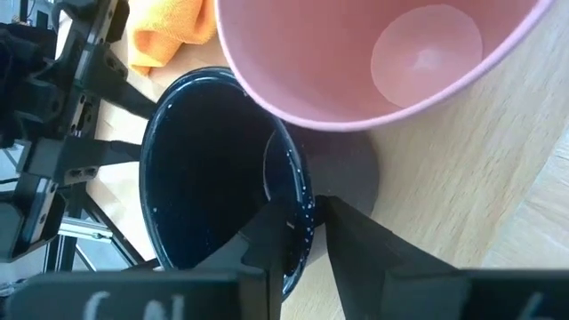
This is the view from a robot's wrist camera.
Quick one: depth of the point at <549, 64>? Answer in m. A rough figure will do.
Somewhere near 0.13 m.
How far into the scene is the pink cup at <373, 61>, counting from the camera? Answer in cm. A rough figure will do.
Maybe 17 cm.
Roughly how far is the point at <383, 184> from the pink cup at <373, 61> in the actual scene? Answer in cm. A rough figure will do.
Roughly 7 cm.
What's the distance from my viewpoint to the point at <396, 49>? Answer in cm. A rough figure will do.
About 16 cm.
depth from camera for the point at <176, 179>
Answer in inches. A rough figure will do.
Looks like 5 in.
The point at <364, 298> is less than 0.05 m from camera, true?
No
